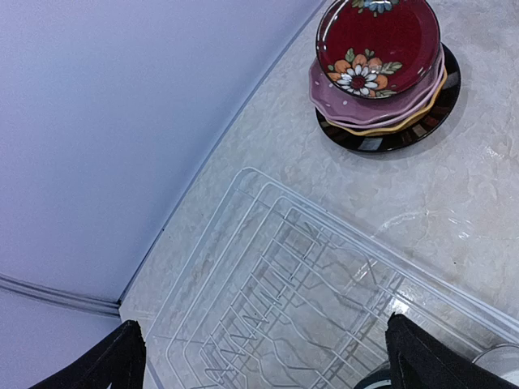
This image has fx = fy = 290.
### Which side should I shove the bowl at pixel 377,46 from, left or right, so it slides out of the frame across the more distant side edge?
Right

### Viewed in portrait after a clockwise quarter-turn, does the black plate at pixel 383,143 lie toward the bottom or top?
Bottom

